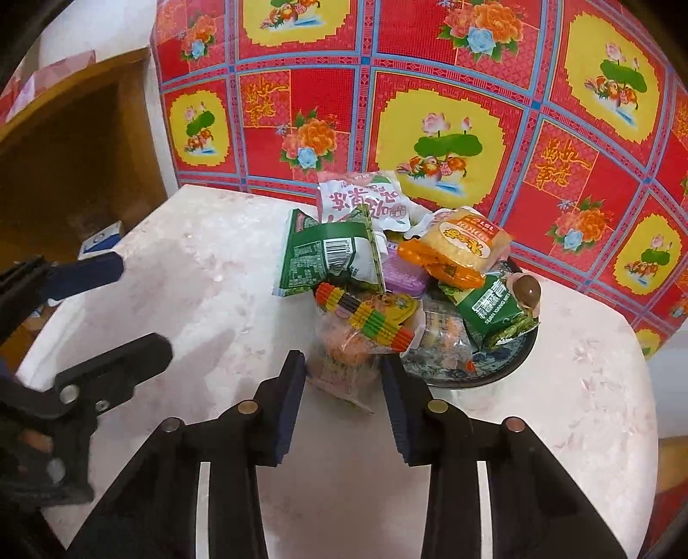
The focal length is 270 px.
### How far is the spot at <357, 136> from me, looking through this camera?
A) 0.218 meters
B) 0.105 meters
A)

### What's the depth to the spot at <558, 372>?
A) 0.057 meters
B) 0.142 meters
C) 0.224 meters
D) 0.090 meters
B)

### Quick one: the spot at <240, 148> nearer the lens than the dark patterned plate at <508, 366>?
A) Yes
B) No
B)

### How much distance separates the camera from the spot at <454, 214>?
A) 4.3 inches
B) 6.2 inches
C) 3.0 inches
B)

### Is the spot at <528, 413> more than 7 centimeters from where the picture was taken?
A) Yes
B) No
A)

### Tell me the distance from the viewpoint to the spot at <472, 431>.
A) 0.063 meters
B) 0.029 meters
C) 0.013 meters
A)

